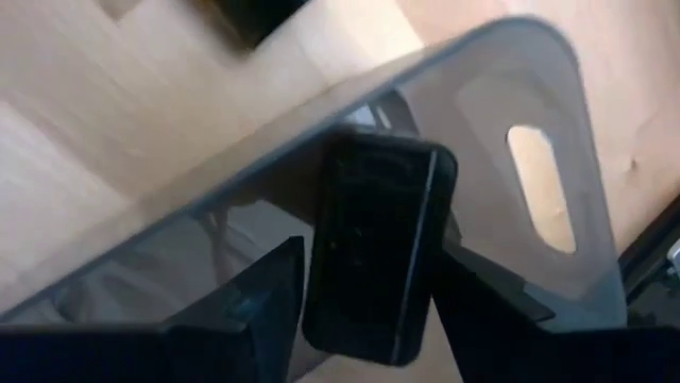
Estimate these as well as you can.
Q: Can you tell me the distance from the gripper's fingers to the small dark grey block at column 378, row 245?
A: 2.4 centimeters
